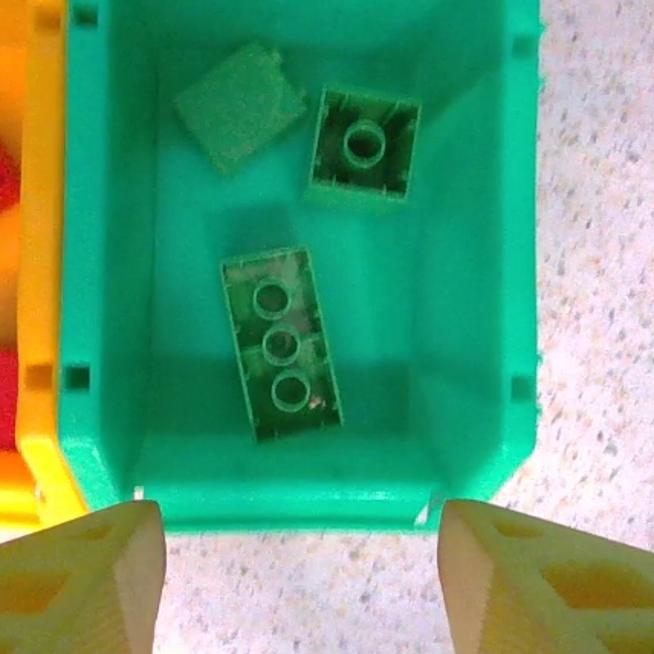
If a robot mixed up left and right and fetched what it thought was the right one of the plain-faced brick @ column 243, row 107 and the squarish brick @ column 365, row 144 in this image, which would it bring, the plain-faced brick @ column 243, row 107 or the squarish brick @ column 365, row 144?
the plain-faced brick

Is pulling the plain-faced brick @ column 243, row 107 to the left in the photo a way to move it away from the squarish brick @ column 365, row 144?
yes

